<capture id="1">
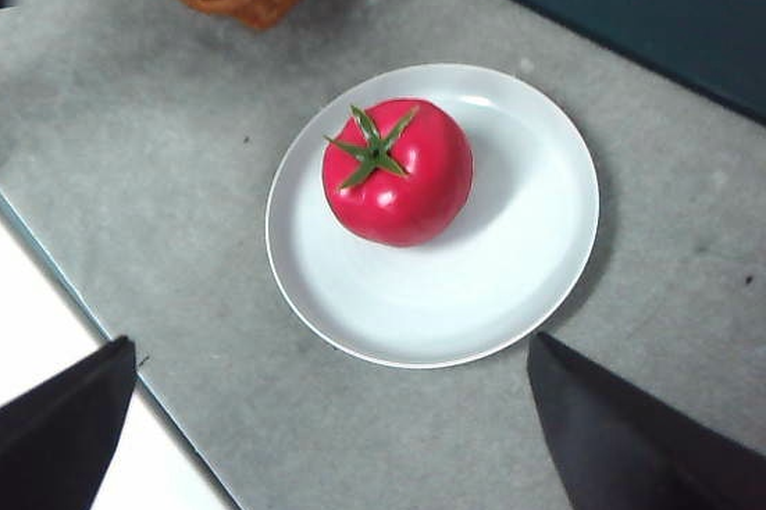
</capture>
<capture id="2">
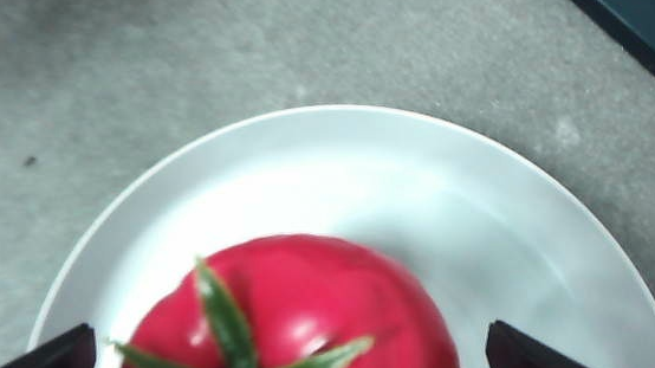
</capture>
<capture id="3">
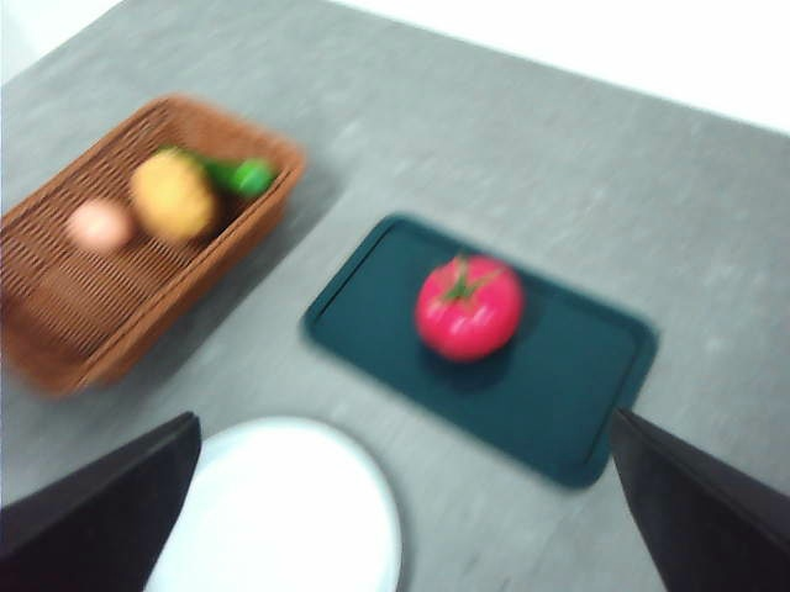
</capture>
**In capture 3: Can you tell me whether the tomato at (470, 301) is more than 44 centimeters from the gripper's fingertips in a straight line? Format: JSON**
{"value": false}

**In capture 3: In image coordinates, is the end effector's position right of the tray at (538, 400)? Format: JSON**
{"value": false}

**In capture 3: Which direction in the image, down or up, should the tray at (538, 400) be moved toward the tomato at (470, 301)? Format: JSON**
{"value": "up"}

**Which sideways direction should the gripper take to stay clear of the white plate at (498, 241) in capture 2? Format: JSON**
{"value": "left"}

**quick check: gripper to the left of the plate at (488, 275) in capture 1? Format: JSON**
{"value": true}

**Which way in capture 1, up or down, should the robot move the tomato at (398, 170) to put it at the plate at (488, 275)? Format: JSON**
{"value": "down"}

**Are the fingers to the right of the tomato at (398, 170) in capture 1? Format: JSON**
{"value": false}

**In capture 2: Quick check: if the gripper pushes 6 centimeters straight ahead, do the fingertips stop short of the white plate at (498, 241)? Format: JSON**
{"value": false}

